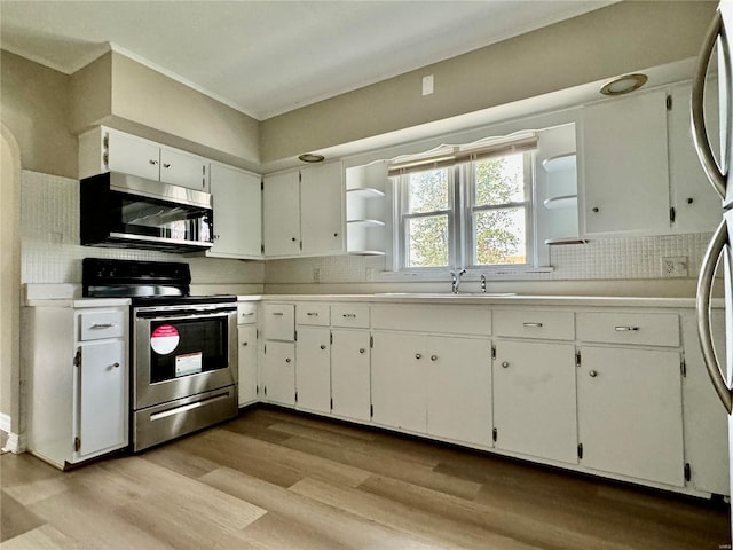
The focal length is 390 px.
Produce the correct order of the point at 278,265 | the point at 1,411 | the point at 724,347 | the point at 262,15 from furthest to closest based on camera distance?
the point at 278,265 > the point at 1,411 > the point at 262,15 > the point at 724,347

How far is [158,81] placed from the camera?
2777 millimetres

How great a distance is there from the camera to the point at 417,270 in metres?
3.31

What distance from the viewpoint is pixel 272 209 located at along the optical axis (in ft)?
12.5

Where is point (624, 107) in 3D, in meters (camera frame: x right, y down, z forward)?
(1.51, -0.98, 2.27)

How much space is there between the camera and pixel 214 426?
2930mm

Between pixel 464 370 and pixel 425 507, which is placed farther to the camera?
pixel 464 370

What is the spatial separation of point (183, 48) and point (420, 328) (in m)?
2.43

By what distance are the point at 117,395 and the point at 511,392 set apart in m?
2.39

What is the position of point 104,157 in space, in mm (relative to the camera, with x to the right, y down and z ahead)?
(-1805, -810, 2682)

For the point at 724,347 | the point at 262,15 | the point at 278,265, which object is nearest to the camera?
the point at 724,347

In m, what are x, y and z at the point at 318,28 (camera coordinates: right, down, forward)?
(-0.29, -1.52, 2.39)

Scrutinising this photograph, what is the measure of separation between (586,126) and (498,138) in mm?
558

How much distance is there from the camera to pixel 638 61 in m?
2.04

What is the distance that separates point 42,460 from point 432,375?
2465 millimetres

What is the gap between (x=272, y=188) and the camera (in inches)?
151

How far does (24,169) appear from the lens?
8.39 feet

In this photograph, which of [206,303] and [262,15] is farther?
[206,303]

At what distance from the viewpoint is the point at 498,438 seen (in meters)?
2.31

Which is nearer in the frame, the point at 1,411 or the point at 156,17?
the point at 156,17

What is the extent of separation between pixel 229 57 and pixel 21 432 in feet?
9.33

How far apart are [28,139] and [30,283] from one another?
0.97 m

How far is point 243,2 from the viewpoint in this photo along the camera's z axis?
2188 mm
